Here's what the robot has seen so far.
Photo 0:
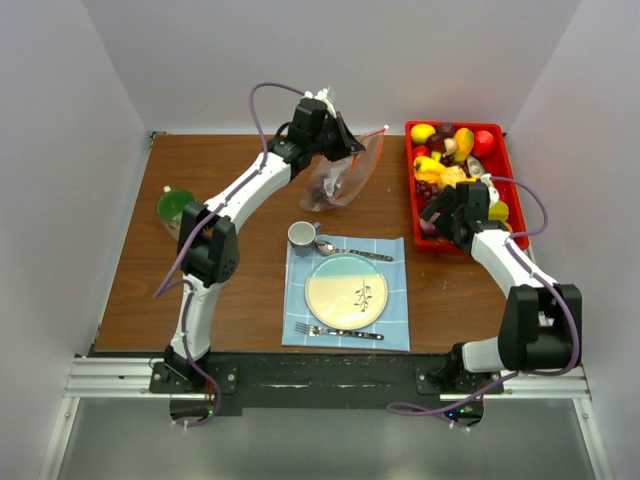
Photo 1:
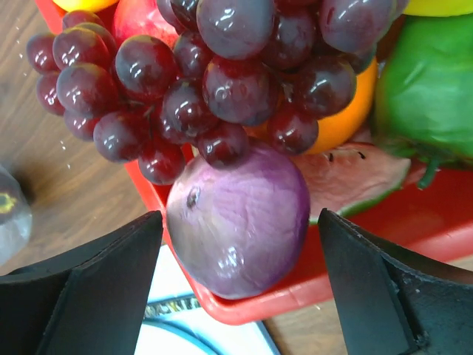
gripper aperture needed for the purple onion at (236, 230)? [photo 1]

About 6.6 centimeters

